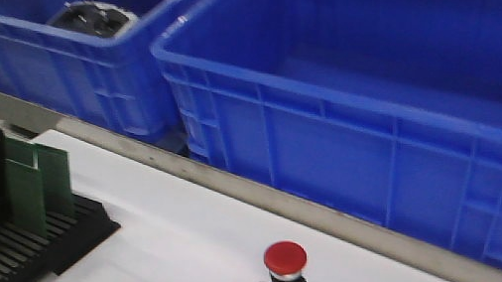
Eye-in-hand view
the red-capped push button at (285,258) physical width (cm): 3.6
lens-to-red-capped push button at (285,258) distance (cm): 42.3
